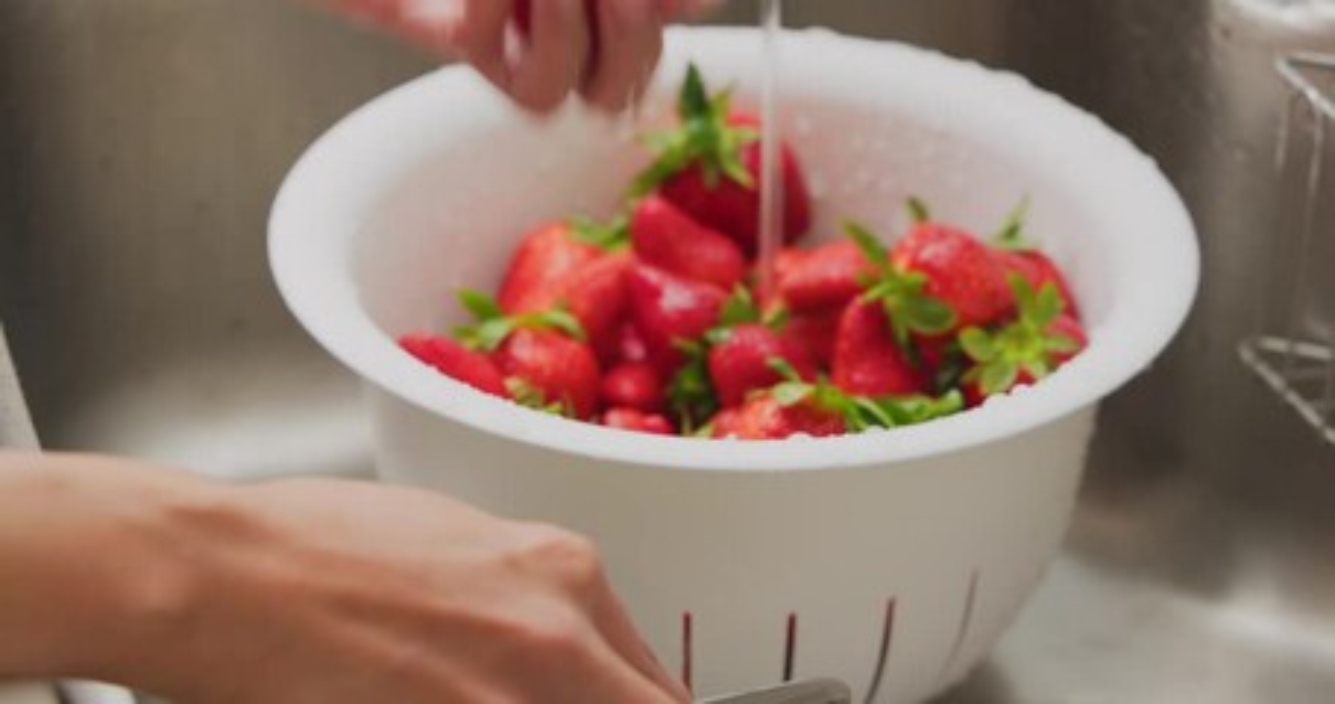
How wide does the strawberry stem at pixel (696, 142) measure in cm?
Roughly 3.2 cm.

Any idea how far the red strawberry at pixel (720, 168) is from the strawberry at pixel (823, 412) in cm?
About 10.5 cm apart.

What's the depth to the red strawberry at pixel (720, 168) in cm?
83.7 cm, roughly.

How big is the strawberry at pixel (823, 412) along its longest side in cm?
5.4 cm.

